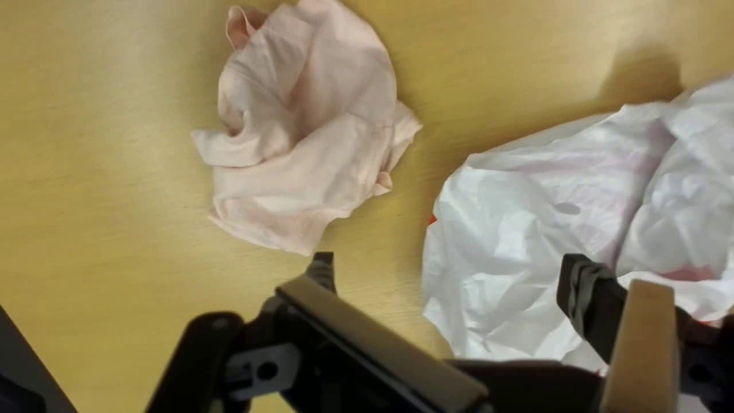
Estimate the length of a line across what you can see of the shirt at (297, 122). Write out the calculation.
Physical size ≈ 18.8 cm
Edges: (217, 98), (402, 154)
Size in pixels = √((402 − 217)² + (154 − 98)²) = 193 px
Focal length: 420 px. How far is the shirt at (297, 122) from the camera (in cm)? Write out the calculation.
Distance = focal length × physical size ÷ size in pixels = 420 × 18.8 ÷ 193 = 40.9 cm
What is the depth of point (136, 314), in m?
0.57
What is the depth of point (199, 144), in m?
0.40
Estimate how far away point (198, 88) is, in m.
0.42
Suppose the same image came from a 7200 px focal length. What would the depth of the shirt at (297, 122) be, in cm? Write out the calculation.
Distance = focal length × physical size ÷ size in pixels = 7200 × 18.8 ÷ 193 = 701.3 cm
